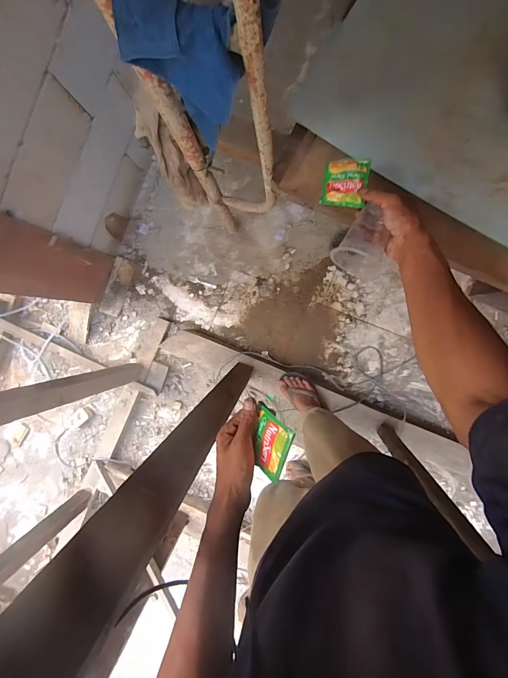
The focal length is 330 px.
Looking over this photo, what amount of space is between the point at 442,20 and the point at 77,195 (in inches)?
40.97

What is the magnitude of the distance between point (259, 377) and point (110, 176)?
92.2 cm

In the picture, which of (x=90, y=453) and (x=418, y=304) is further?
(x=90, y=453)

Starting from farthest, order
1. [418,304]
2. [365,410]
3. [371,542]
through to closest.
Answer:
1. [365,410]
2. [418,304]
3. [371,542]

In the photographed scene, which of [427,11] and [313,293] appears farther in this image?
[313,293]

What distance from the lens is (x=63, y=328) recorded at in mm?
1454

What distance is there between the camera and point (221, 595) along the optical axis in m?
0.368

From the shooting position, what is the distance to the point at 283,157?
2.264 feet

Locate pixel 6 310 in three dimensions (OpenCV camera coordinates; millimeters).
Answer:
(-1088, -126, 1447)

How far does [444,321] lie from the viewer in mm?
402

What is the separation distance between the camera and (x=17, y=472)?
1539 mm

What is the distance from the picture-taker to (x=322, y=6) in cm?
134.5

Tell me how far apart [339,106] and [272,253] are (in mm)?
770

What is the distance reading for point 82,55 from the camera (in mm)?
905

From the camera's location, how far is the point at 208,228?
1.411 meters

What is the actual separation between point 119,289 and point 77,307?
186mm

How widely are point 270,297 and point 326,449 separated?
810mm

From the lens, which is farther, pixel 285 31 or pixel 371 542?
pixel 285 31

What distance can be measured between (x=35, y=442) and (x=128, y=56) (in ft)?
5.251

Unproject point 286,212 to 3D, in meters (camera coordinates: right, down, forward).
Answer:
(0.136, -0.525, 1.369)

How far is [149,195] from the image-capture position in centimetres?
142.3

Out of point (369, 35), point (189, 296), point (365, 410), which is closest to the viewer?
point (369, 35)

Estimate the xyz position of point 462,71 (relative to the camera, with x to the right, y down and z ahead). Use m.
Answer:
(0.394, -0.505, 0.623)
